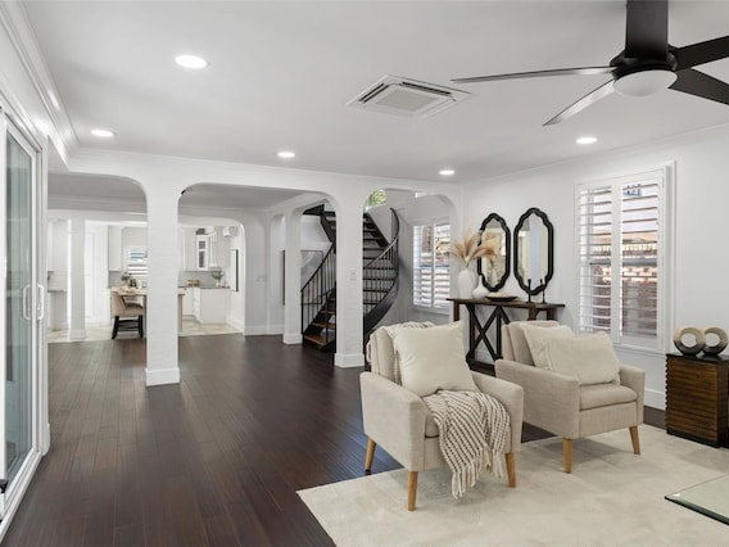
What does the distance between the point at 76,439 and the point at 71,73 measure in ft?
8.62

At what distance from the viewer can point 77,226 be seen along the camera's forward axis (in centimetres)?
991

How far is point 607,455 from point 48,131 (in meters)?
4.51

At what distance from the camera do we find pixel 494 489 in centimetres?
298

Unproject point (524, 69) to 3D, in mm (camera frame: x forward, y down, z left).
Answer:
(3086, -1226, -964)

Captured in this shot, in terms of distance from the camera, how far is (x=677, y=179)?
4575mm

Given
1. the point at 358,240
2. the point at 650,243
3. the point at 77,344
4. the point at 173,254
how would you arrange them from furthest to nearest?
the point at 77,344
the point at 358,240
the point at 173,254
the point at 650,243

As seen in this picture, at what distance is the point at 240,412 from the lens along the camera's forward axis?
15.3 feet

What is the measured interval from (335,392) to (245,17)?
3829mm

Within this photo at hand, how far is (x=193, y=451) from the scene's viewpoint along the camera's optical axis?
146 inches

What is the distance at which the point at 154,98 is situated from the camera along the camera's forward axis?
366cm

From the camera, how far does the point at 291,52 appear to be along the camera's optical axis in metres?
2.88

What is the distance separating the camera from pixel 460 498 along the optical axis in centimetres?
286

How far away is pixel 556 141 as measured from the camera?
482 centimetres

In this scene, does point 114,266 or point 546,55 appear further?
point 114,266

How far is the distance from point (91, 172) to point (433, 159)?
354cm

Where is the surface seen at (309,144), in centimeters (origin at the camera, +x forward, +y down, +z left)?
(495, -123, 52)

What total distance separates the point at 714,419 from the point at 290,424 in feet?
10.6

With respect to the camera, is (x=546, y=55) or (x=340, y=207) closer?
(x=546, y=55)

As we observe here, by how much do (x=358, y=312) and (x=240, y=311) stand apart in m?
5.04

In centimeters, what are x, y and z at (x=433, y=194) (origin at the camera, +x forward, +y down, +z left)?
(740, -114, -99)

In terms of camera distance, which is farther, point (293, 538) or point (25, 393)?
point (25, 393)

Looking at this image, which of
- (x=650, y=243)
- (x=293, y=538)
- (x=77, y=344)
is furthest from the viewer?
(x=77, y=344)
